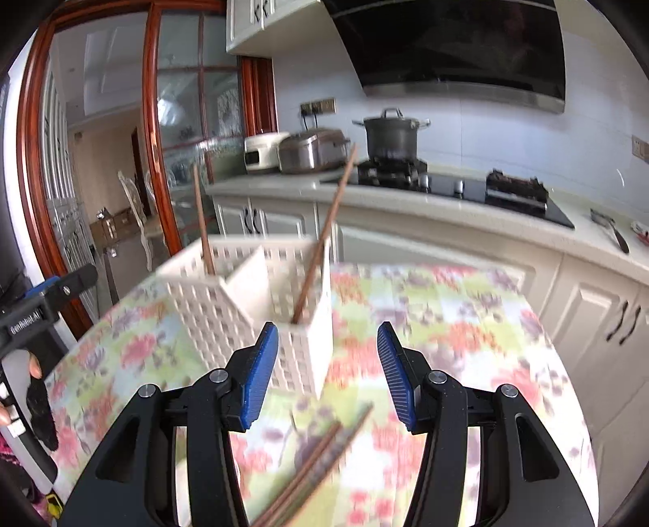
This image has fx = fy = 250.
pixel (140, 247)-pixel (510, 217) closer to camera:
pixel (510, 217)
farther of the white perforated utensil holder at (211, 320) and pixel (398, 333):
pixel (398, 333)
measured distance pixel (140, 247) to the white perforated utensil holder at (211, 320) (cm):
387.6
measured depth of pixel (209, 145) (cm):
130.7
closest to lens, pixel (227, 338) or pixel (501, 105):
pixel (227, 338)
